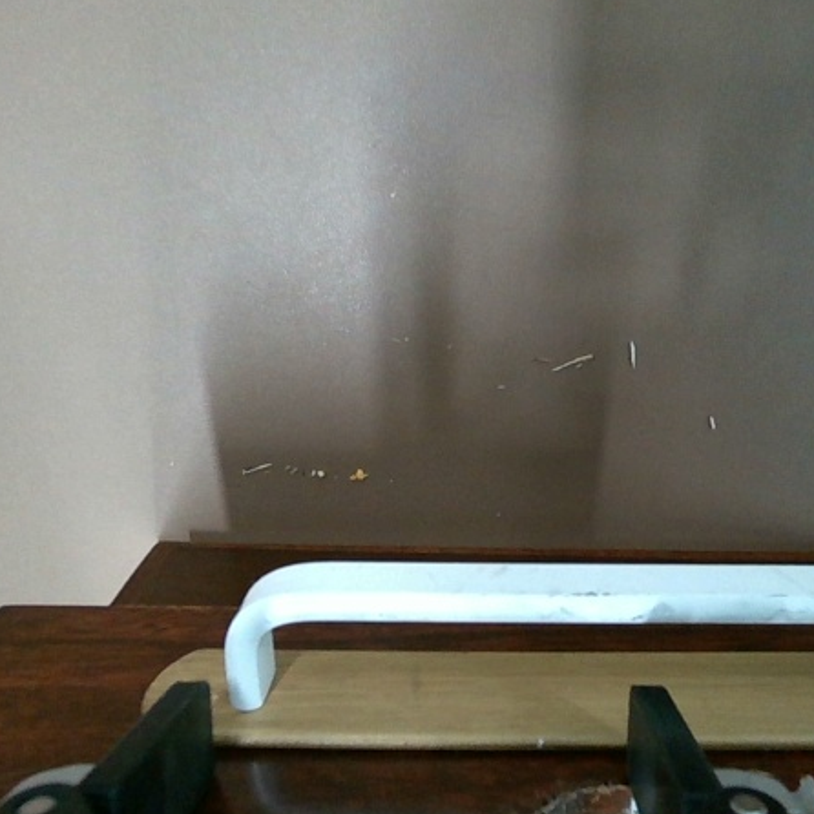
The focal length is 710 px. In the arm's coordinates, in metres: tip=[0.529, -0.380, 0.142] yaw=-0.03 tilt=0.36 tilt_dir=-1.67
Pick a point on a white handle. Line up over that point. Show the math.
White handle: at (305, 592)
Going straight down, the gripper lands at: (419, 704)
Error right in the image ≈ -0.023 m
Error up in the image ≈ 0.030 m
Image right, in the arm's axes = (cos(yaw), sin(yaw)) = (cos(-0.03), sin(-0.03)) = (1.000, -0.030)
Image up, in the arm's axes = (-sin(yaw), cos(yaw)) = (0.030, 1.000)
Move = error right × image right + error up × image up = -0.023 × (1.000, -0.030) + 0.030 × (0.030, 1.000) = (-0.022, 0.031) m
New position = tip + move = (0.529, -0.380) + (-0.022, 0.031) = (0.507, -0.349) m
Distance to move = √((-0.022)² + 0.031²) = 0.038 m
Lined up already (within 0.02 m)? 0.038 ≥ 0.02, so no
